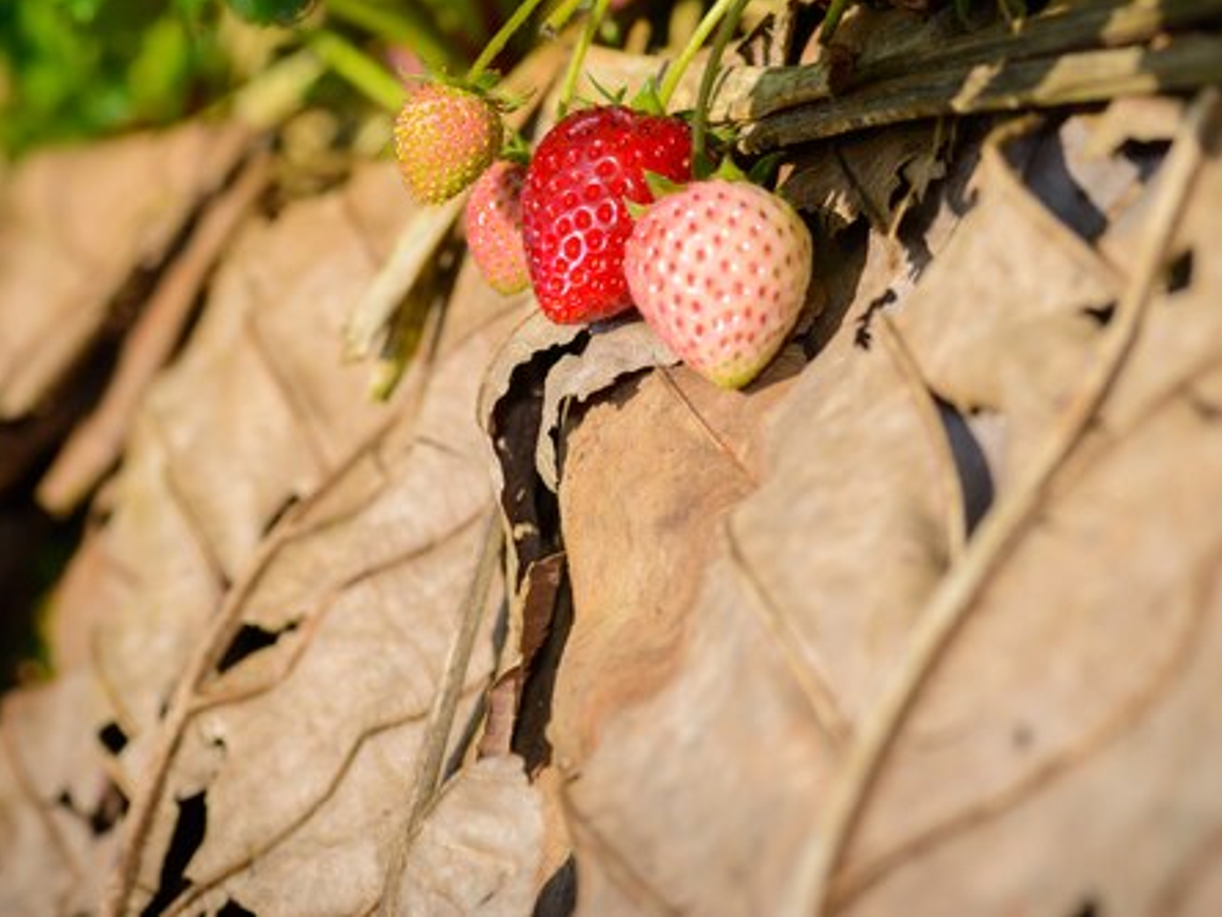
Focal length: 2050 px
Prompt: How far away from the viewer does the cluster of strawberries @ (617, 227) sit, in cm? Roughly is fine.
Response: 28 cm

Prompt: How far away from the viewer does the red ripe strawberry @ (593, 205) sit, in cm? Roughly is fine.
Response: 28 cm

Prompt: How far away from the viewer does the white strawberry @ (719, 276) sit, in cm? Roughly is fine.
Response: 26 cm

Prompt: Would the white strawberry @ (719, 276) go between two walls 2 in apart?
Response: yes

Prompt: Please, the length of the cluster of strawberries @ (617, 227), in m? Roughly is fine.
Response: 0.06 m

